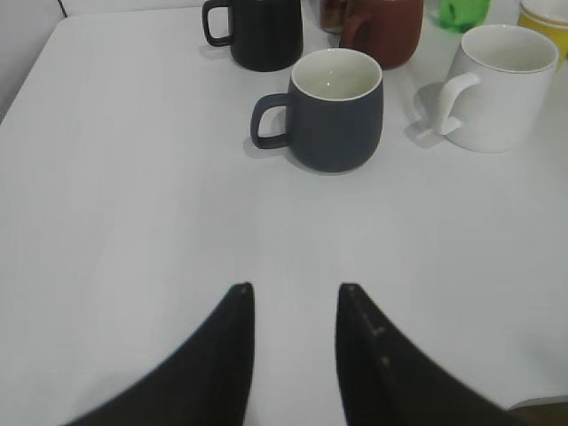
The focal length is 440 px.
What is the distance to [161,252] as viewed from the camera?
0.349 meters

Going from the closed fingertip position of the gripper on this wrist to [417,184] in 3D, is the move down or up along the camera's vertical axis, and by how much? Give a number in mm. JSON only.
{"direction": "up", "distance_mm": 44}

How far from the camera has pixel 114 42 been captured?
578 millimetres

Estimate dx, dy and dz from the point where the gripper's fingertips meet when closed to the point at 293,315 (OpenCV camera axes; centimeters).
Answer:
(0.4, 5.1, 18.9)

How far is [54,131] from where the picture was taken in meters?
0.456

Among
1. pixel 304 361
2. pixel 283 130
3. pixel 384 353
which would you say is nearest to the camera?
pixel 384 353

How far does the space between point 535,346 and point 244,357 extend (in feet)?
0.867

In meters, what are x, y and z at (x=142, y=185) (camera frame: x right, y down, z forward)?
(-0.129, -0.011, 0.400)

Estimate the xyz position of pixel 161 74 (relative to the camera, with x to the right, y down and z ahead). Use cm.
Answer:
(-14.6, -14.7, 52.3)

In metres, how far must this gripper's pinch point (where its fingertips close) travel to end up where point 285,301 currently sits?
0.201

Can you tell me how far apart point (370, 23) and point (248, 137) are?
0.607ft

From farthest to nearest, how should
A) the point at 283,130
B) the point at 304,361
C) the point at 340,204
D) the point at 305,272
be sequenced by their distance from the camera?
the point at 283,130 > the point at 340,204 > the point at 305,272 > the point at 304,361

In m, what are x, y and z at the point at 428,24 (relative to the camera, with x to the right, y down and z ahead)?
(0.191, -0.231, 0.584)

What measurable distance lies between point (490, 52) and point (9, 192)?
1.534 feet

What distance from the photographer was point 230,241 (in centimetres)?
35.4

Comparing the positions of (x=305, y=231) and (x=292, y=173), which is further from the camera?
(x=292, y=173)

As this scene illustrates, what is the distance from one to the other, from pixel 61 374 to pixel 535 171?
41.1 centimetres

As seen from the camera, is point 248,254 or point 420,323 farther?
point 248,254

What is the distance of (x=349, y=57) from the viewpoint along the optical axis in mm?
401

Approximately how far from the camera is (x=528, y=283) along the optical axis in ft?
1.050

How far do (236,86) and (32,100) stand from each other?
22.8 cm

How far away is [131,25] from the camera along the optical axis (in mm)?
607

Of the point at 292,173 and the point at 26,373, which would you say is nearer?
the point at 26,373

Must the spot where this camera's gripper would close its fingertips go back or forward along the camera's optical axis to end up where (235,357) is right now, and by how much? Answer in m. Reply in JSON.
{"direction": "back", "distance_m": 0.031}

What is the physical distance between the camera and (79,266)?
0.343 metres

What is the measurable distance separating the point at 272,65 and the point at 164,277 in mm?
292

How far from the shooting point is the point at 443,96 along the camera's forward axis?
38.3 centimetres
